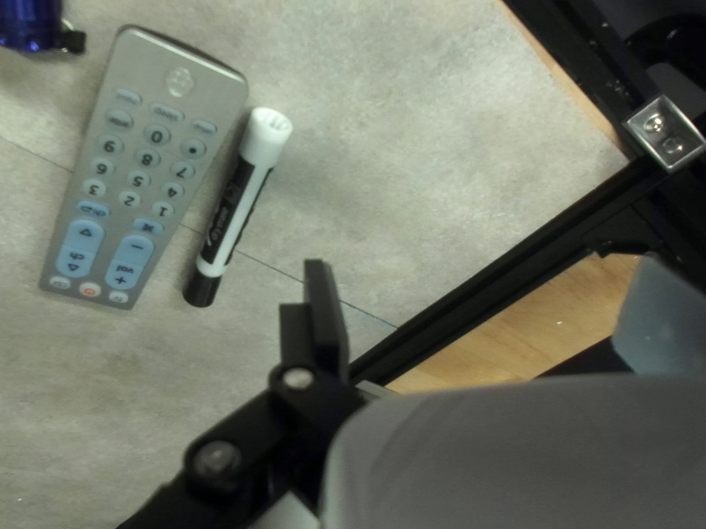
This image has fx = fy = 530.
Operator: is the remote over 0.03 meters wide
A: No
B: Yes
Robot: B: Yes
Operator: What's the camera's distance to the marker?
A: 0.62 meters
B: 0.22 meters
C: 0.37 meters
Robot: B: 0.22 meters
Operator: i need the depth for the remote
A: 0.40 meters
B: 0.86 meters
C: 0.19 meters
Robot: C: 0.19 meters
